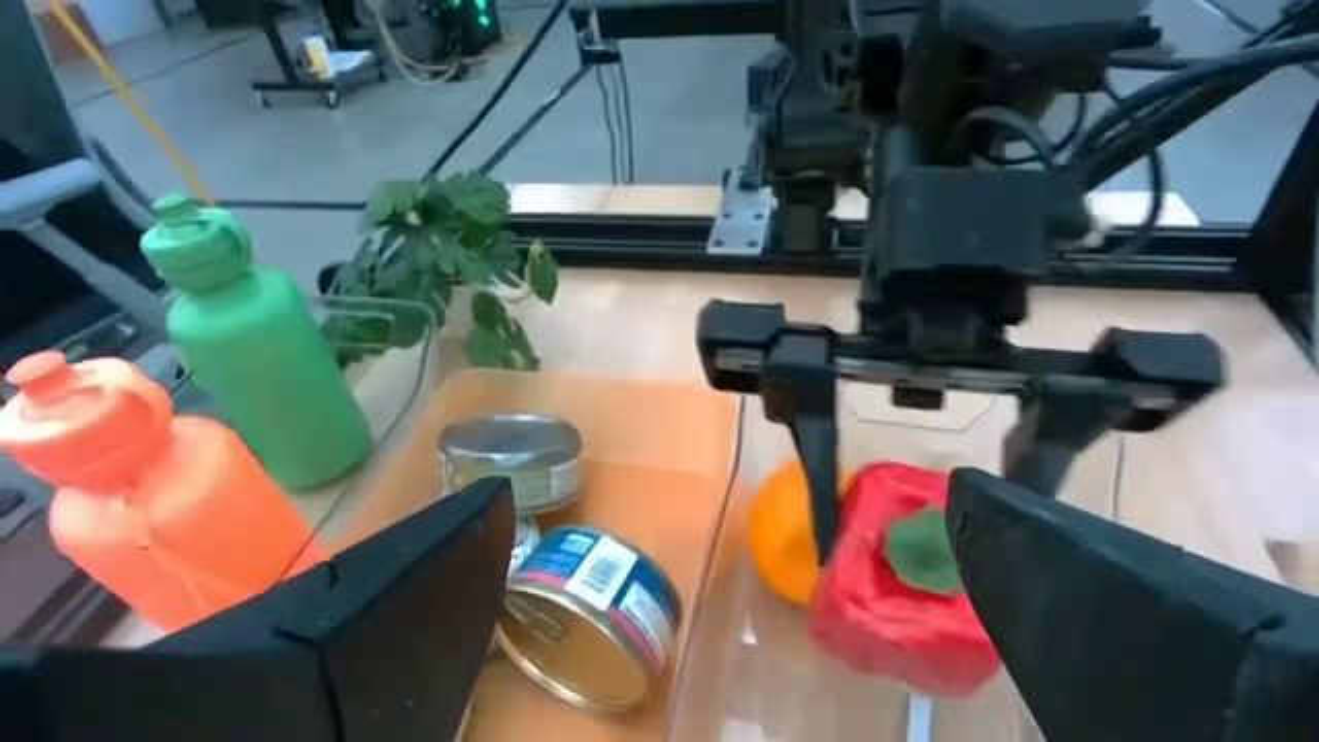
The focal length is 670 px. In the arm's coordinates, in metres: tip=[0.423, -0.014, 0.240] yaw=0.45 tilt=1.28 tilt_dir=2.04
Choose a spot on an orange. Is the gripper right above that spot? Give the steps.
Orange: at (780, 538)
Where the gripper would land: below the picture
Error right in the picture ≈ 0.032 m
Error up in the picture ≈ 0.126 m
Picture right, in the arm's axes = (cos(yaw), sin(yaw)) = (cos(0.45), sin(0.45)) = (0.900, 0.435)
Picture up, in the arm's axes = (-sin(yaw), cos(yaw)) = (-0.435, 0.900)
Move = error right × picture right + error up × picture up = 0.032 × (0.900, 0.435) + 0.126 × (-0.435, 0.900) = (-0.026, 0.127) m
New position = tip + move = (0.423, -0.014) + (-0.026, 0.127) = (0.397, 0.113) m
Length of the move = √((-0.026)² + 0.127²) = 0.130 m
Lined up (within 0.02 m)? 0.130 ≥ 0.02, so no
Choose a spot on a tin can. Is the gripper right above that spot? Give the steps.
Tin can: at (592, 606)
Where the gripper would land: below the picture
Error right in the picture ≈ -0.050 m
Error up in the picture ≈ 0.089 m
Picture right, in the arm's axes = (cos(yaw), sin(yaw)) = (cos(0.45), sin(0.45)) = (0.900, 0.435)
Picture up, in the arm's axes = (-sin(yaw), cos(yaw)) = (-0.435, 0.900)
Move = error right × picture right + error up × picture up = -0.050 × (0.900, 0.435) + 0.089 × (-0.435, 0.900) = (-0.084, 0.058) m
New position = tip + move = (0.423, -0.014) + (-0.084, 0.058) = (0.339, 0.044) m
Length of the move = √((-0.084)² + 0.058²) = 0.102 m
Lined up (within 0.02 m)? 0.102 ≥ 0.02, so no
